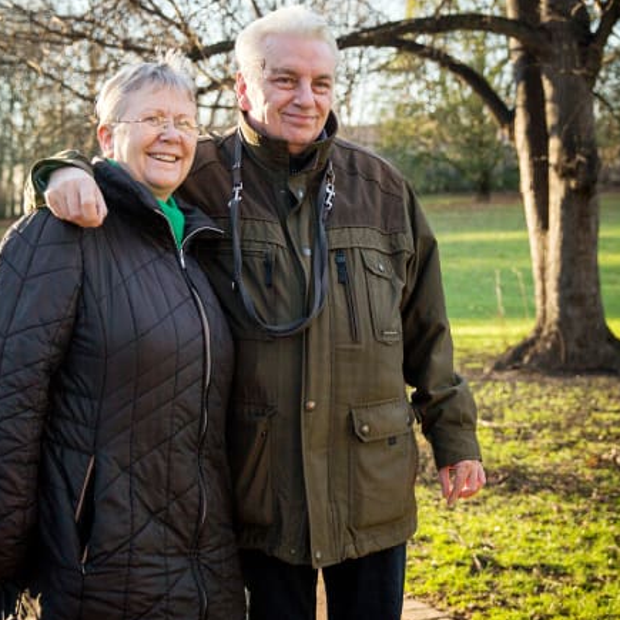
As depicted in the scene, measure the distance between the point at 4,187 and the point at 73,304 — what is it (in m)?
44.9

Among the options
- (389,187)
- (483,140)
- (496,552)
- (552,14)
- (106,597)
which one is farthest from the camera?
(483,140)

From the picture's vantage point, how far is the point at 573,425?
7.61m

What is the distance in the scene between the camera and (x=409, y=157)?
35354 millimetres

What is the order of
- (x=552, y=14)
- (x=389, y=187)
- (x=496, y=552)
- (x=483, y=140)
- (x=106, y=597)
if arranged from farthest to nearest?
(x=483, y=140)
(x=552, y=14)
(x=496, y=552)
(x=389, y=187)
(x=106, y=597)

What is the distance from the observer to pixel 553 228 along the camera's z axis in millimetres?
9406

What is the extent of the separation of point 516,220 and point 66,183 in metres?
29.9

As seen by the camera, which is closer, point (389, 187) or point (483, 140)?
point (389, 187)

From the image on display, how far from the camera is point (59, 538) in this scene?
220cm

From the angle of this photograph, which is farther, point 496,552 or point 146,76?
point 496,552

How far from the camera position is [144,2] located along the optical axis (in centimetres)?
658

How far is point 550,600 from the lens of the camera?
4.28m

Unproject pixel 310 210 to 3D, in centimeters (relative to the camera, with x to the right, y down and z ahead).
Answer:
(0, -29, 264)

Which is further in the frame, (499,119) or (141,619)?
(499,119)

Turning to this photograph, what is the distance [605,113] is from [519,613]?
23.7m

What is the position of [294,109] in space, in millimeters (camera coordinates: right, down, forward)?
(-45, -574, 2597)

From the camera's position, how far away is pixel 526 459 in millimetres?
6692

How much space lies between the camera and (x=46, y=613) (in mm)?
2191

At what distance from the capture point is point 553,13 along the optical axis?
8758 mm

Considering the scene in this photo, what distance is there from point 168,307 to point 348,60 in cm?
595

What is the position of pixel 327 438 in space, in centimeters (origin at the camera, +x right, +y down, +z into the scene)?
(5, 35, 251)

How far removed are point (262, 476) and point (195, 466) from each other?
245mm

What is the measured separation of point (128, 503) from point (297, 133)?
112cm
